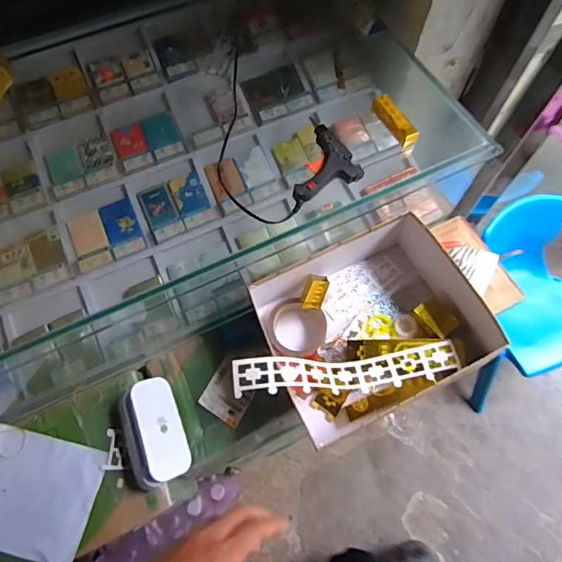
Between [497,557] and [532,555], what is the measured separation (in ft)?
0.281

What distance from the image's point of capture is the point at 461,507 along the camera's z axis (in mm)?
1229

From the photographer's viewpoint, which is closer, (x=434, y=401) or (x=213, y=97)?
(x=213, y=97)

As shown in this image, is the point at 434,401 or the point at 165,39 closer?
the point at 165,39

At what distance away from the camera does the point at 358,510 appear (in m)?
1.222

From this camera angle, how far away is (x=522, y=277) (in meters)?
1.179

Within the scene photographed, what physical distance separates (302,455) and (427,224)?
76.3cm

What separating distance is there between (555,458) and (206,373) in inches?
39.77

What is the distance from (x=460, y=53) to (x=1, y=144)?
87.1 cm

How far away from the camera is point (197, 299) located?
0.759 m

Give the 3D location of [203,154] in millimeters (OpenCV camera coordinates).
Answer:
(-145, -239, 767)

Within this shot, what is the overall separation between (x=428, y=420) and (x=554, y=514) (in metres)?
0.344

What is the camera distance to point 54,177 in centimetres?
73.5

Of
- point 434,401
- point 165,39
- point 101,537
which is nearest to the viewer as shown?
point 101,537

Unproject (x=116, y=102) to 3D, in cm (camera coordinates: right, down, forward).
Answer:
(-30.8, -33.7, 75.0)

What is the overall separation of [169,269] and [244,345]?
0.613 feet

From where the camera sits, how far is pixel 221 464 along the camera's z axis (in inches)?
29.83

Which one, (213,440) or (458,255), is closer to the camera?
(213,440)

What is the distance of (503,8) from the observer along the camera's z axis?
2.341 ft

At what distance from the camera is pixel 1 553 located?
2.286 feet

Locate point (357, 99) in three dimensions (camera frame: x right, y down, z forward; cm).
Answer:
(14.8, -35.8, 79.5)

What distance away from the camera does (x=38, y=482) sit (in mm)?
719

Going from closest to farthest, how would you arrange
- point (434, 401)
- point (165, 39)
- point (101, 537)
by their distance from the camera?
point (101, 537)
point (165, 39)
point (434, 401)
